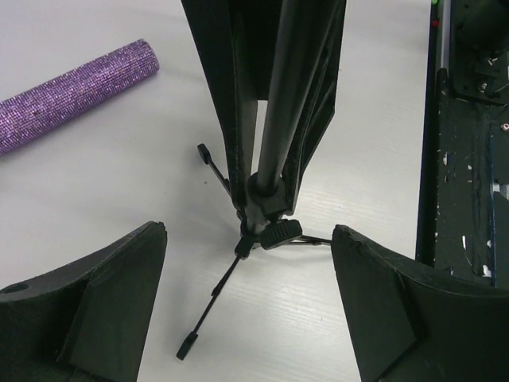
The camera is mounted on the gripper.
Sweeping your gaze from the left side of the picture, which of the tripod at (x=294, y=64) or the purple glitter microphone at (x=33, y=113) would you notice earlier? The purple glitter microphone
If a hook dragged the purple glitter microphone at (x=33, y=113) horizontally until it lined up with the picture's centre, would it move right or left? Right
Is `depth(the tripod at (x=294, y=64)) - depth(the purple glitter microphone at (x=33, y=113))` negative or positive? Negative
